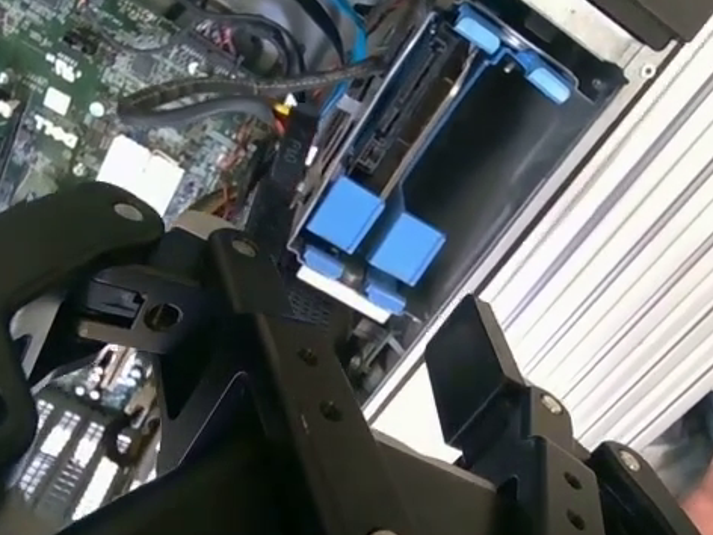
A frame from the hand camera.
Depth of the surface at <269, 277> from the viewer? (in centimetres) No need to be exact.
Roughly 11 centimetres
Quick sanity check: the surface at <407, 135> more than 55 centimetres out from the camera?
Nope
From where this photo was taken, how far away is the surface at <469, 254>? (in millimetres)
Roughly 254 millimetres
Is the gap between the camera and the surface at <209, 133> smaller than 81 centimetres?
Yep
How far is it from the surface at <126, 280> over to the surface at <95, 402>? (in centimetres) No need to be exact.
Roughly 39 centimetres
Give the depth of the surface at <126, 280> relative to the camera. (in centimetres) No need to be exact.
Roughly 9 centimetres
